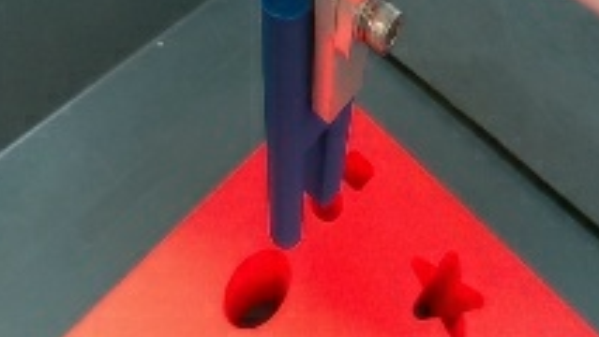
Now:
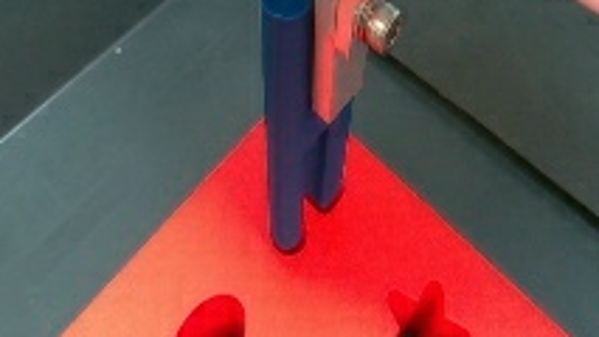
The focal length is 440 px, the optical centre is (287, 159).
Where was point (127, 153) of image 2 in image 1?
[169, 135]
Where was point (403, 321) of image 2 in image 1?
[425, 282]
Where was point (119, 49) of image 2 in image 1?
[161, 42]
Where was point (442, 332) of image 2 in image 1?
[459, 293]
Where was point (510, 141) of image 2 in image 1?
[513, 148]
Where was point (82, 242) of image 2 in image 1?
[129, 210]
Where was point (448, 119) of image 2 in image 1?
[457, 127]
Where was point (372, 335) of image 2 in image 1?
[398, 292]
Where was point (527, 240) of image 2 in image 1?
[527, 234]
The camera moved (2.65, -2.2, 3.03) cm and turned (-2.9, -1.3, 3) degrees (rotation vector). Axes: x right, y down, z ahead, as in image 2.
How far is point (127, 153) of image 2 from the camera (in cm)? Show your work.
In image 1: (169, 135)
Lens distortion: small
Corrected for the turn = (169, 135) rotated by (2.9, 1.3, -3) degrees = (178, 119)
Disparity in x = 178 − 127 = 51 px
Pixels from centre = 178 − 287 = -109 px
Depth = (focal length × move right − pixels from centre × move ahead) ÷ disparity = (440 × 2.65 − (-109) × 3.03) ÷ 51 = (1166 − (-330.27)) ÷ 51 = 1496.27 ÷ 51 = 29.3 cm
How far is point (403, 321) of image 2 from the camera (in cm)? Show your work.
In image 1: (425, 282)
Lens distortion: small, but non-square pixels can throw off triangulation
Depth ≈ 20.6 cm
